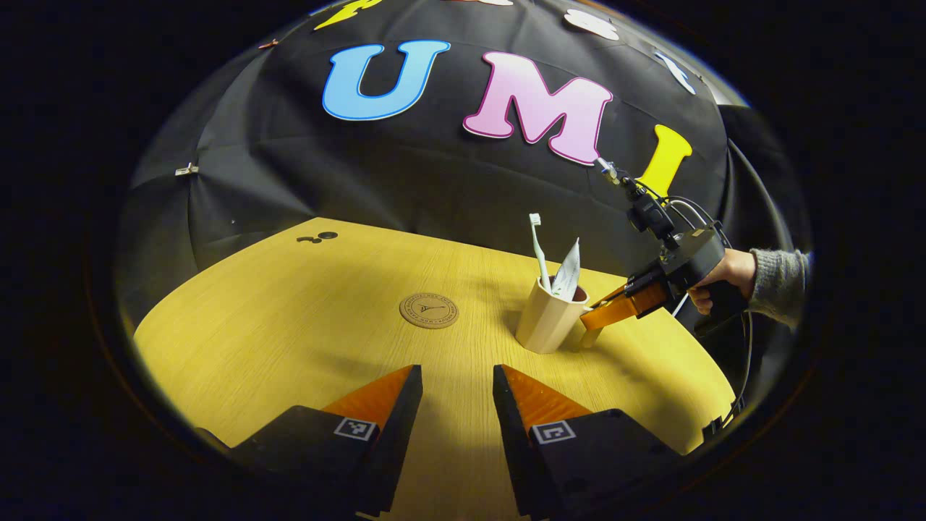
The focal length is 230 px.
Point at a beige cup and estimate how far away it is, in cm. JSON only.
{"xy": [548, 318], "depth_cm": 27.1}
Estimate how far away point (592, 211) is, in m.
0.566
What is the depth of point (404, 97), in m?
0.402
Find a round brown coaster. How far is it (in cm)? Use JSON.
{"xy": [428, 310], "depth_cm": 35.3}
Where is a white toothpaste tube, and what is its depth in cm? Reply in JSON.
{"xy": [568, 264], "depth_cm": 29.6}
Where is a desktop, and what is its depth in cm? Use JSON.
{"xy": [289, 311], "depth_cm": 26.1}
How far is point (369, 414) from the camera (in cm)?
8.0
